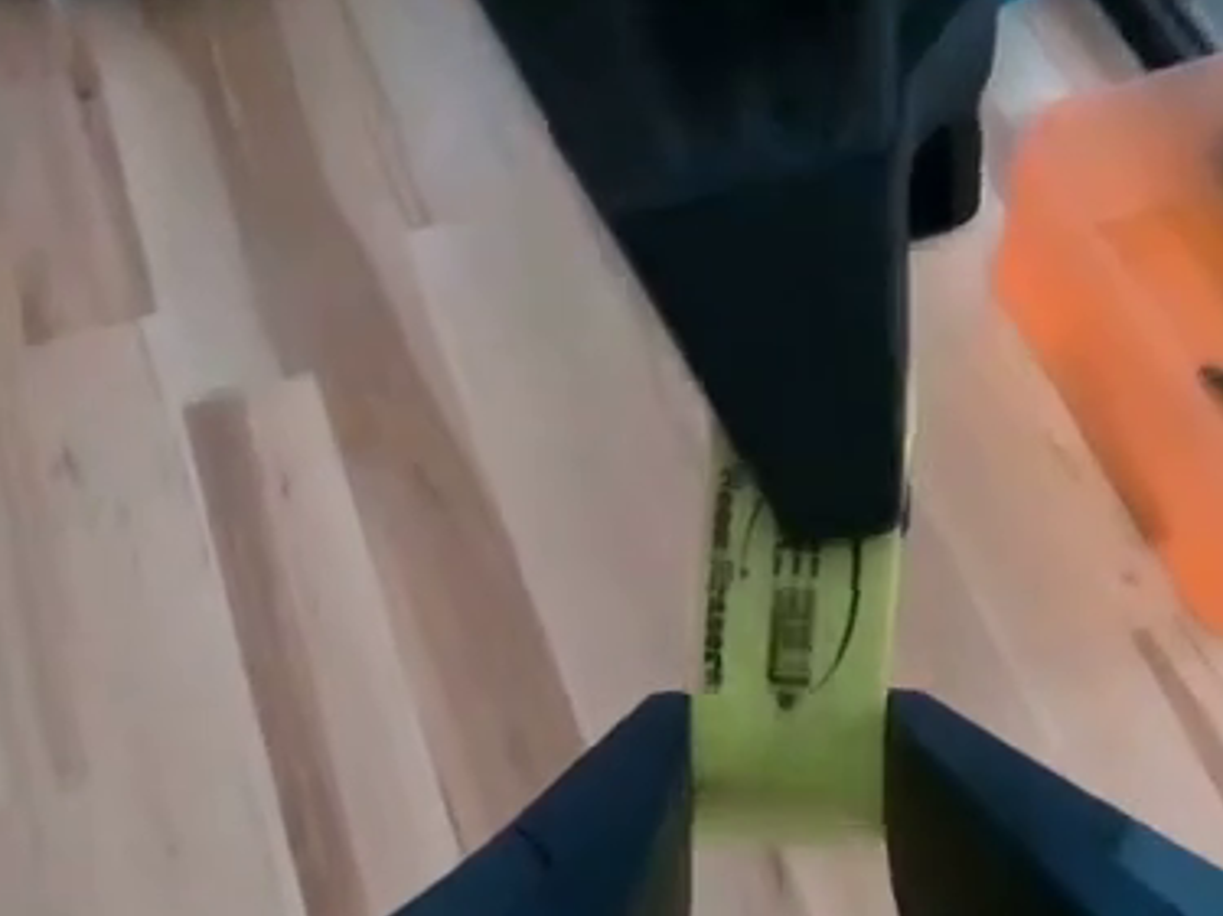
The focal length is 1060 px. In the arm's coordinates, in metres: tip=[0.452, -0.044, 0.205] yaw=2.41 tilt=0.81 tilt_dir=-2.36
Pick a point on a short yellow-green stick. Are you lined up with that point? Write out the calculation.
Short yellow-green stick: at (797, 669)
Where the gripper would land if it went straight down: (802, 731)
Error right in the image ~ -0.003 m
Error up in the image ~ 0.003 m
Image right, in the arm's axes = (cos(yaw), sin(yaw)) = (cos(2.41), sin(2.41)) = (-0.744, 0.668)
Image up, in the arm's axes = (-sin(yaw), cos(yaw)) = (-0.668, -0.744)
Move = error right * image right + error up * image up = -0.003 * (-0.744, 0.668) + 0.003 * (-0.668, -0.744) = (0.000, -0.004) m
Target = tip + move = (0.452, -0.044) + (0.000, -0.004) = (0.452, -0.048) m
Length of the move = sqrt(0.000**2 + (-0.004)**2) = 0.004 m
Lined up (within 0.02 m)? 0.004 < 0.02, so yes
